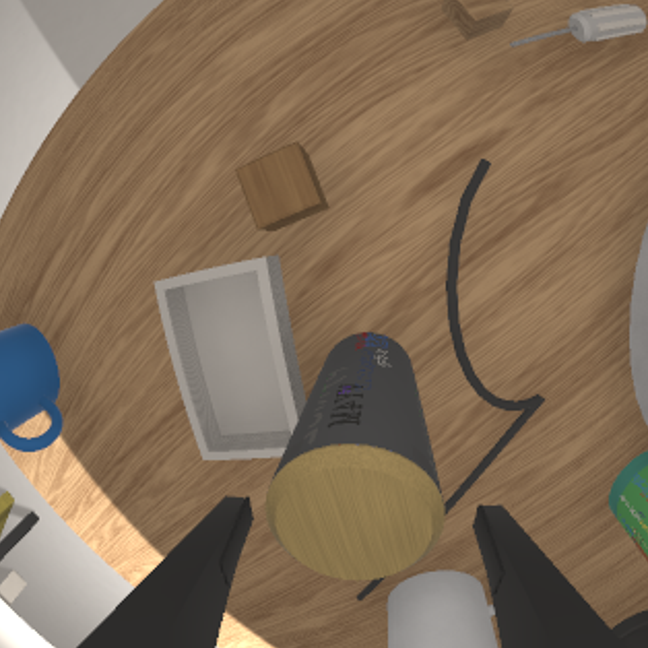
The axial distance from the jaws to the block at (475, 7) is 4.0 inches.
From the end effector fingertips to the cube at (281, 188) it is 5.8 inches.
Laterally, the tray at (234, 358) lies away from the gripper tips by 3.2 inches to the left.
The separation between the fingertips and the can at (360, 467) measures 1.0 inches.
On the wrist cam picture, the mug at (1, 389) is away from where the fingers aim, vertically, by 0.2 inches up.
The along-axis distance from the fingertips to the spot at pixel (508, 353) works out to 4.8 inches.
For a straight-on approach to the mug at (442, 642), shift the end effector 2.0 inches to the right and 6.8 inches down.
